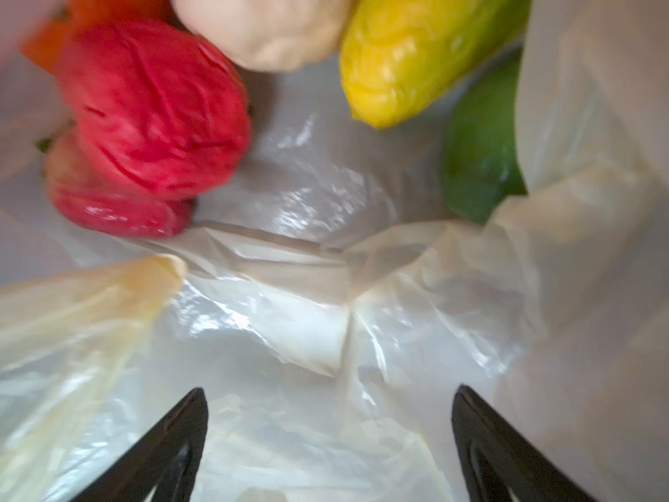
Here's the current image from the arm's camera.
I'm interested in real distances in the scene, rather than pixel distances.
distance from the spot at (107, 162) to the spot at (460, 43) is roughly 5 inches
Seen from the camera, the spot at (317, 433) lies at a depth of 8 inches.
Along the camera's viewing axis, the spot at (460, 43) is 4 inches out.
Of the pair the spot at (446, 459) and the spot at (252, 437), the one farther out is the spot at (252, 437).
